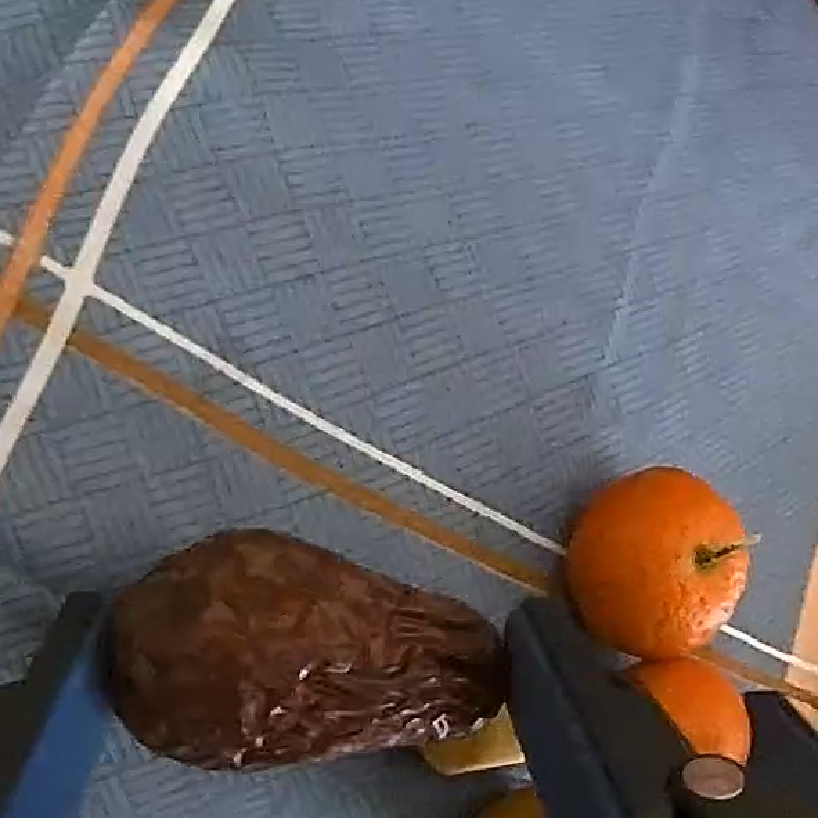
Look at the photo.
> After a quarter turn to the right, which edge would the wrinkled brown date be closer to, the top or bottom?
top
> Cutting the print down the middle and keeping only the left piece, would you still have most of the wrinkled brown date?
yes
